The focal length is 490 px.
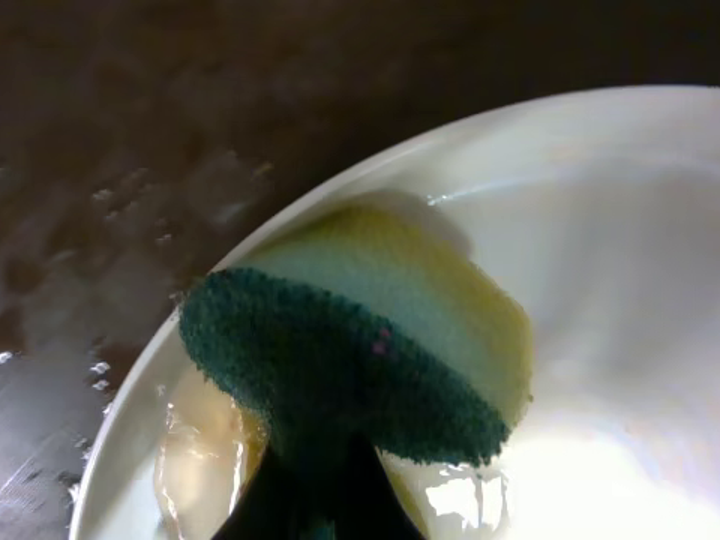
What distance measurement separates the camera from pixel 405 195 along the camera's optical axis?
0.089 m

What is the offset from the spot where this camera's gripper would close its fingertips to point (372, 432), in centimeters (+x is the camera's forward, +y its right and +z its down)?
(-1.2, 1.0, -0.6)

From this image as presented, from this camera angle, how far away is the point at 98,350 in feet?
0.311

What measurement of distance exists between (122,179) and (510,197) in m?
0.072

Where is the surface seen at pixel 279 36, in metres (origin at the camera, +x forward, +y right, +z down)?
(0.086, -0.014, -0.042)

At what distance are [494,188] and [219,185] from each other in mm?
51

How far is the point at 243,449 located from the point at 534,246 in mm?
68

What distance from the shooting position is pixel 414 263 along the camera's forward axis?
8.8 centimetres

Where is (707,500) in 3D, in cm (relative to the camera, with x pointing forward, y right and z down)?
(12.0, 8.2, 5.4)

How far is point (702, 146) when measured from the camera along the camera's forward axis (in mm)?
93

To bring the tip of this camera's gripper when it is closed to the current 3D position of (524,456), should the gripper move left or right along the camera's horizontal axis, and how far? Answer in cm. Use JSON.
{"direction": "right", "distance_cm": 4.3}

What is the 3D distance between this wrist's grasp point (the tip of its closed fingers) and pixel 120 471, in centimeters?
4.2

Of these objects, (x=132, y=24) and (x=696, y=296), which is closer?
(x=132, y=24)

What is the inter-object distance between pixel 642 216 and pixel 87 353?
112 millimetres

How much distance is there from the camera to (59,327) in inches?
3.65

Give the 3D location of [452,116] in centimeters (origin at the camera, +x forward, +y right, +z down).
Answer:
(9.3, 1.7, -2.9)

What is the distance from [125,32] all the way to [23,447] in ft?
0.281

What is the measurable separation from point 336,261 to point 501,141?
0.036 metres

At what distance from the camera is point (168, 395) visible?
9.1 centimetres

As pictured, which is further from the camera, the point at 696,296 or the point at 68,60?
the point at 696,296

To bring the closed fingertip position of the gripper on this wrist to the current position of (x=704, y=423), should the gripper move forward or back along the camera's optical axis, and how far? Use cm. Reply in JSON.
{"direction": "forward", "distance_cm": 1.9}

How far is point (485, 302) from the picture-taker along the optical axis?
9.5 cm

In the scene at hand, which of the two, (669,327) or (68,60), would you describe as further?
(669,327)

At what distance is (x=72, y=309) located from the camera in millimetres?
92

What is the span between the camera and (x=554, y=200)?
0.305 ft
